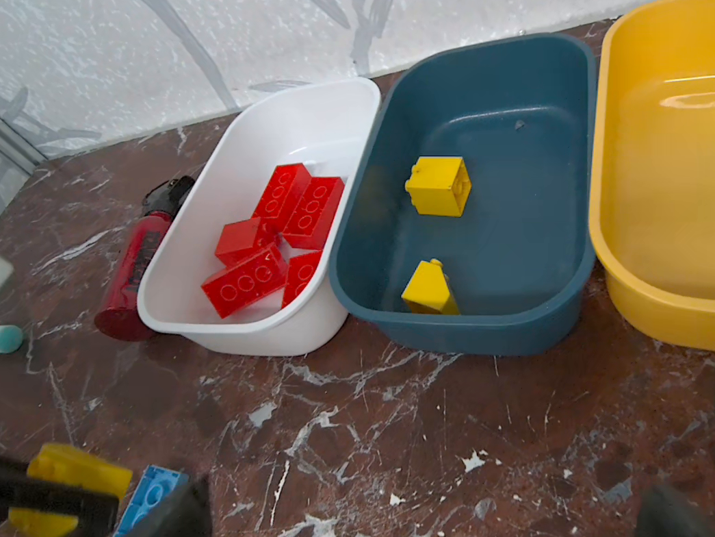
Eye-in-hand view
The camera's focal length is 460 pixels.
[request] From the camera's view, which way should the red lego @ (258,277) not be slid if it is meant to get closer to the yellow lego @ (440,179) sideways: left or right?
a) left
b) right
[reply] a
[request] If your gaze crosses the photo side to side and lands on the red lego @ (258,277) earlier than the yellow lego @ (440,179), which edge is it heading toward, right or left?
a) right
b) left
[reply] a
